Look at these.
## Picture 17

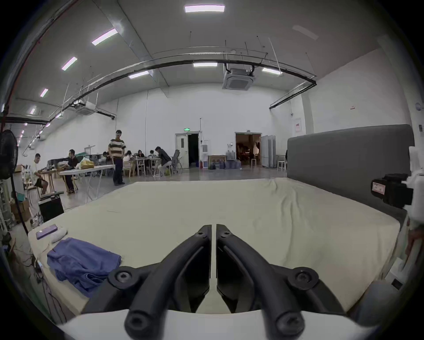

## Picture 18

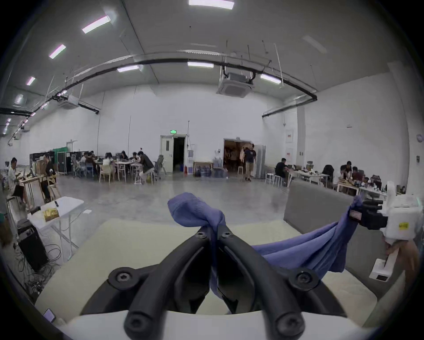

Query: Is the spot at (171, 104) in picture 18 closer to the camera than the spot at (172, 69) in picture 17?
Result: No.
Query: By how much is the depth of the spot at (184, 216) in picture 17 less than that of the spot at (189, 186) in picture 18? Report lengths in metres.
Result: 3.973 m.
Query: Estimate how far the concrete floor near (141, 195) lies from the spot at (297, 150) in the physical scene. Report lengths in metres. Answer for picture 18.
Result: ~7.890 m.
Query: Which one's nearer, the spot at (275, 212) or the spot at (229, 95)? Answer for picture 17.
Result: The spot at (275, 212).
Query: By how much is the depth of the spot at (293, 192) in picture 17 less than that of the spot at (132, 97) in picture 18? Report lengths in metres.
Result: 4.787 m.
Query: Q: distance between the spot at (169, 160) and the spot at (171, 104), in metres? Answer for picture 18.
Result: ~3.105 m.
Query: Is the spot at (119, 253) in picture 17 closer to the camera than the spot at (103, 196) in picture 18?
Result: Yes.
